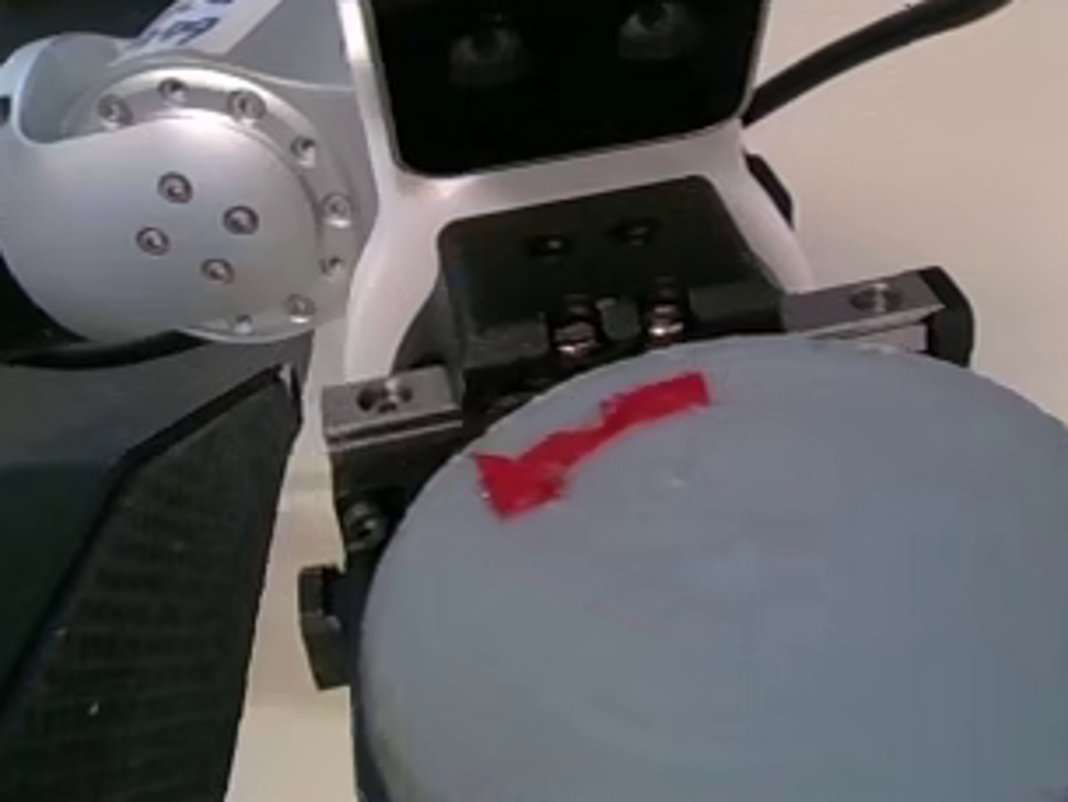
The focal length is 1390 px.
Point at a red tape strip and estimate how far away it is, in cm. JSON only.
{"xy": [526, 481], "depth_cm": 9.1}
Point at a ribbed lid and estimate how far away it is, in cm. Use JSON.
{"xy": [761, 733], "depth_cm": 7.3}
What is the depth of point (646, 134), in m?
0.165
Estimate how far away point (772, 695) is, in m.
0.075
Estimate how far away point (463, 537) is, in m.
0.088
